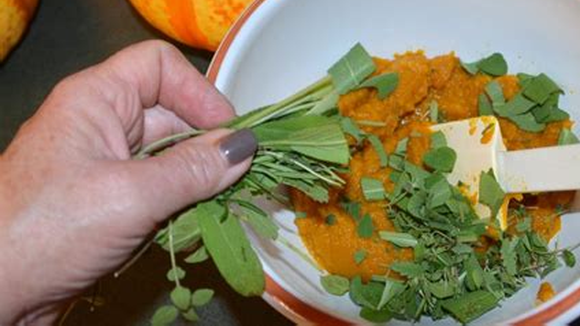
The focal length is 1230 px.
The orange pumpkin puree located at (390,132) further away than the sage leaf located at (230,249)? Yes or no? yes
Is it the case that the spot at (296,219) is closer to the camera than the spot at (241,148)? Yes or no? no
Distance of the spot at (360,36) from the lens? The spot at (360,36) sits about 0.748 m away.
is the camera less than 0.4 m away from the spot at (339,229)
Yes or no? no
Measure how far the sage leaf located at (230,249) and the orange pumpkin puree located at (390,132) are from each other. Roughly 0.159 m in a straight line.
